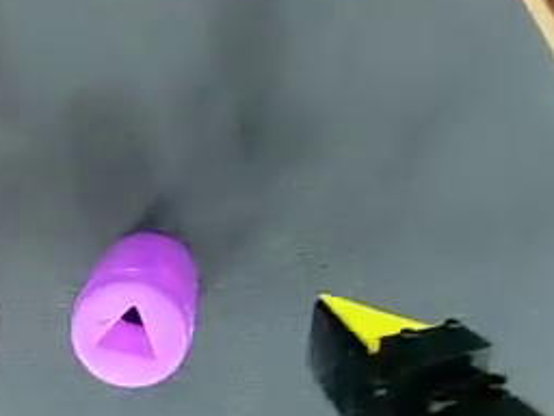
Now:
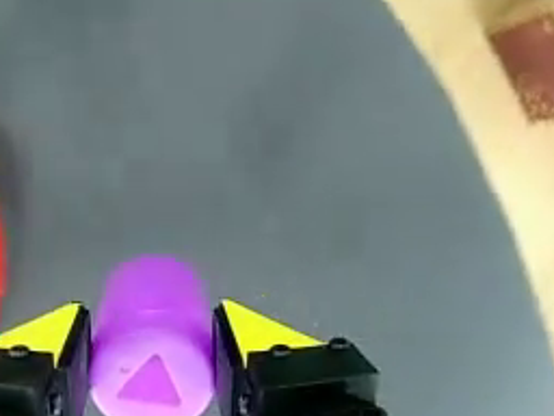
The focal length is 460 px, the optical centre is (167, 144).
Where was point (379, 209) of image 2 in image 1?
[450, 140]
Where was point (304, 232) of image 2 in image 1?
[347, 176]
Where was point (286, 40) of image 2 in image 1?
out of view
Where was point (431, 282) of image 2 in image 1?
[524, 243]
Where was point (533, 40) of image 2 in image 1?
out of view
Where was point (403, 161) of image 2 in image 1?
[475, 74]
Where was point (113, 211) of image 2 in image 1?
[80, 155]
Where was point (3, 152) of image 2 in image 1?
out of view
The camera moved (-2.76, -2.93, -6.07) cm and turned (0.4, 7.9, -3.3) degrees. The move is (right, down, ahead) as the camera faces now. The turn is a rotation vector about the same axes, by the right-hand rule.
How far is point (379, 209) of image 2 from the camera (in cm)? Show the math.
Same point in image 1: (450, 140)
Lens distortion: too large to triangulate
Depth: about 22.3 cm
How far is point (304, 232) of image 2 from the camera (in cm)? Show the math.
Same point in image 1: (347, 176)
Lens distortion: too large to triangulate
Depth: about 22.1 cm
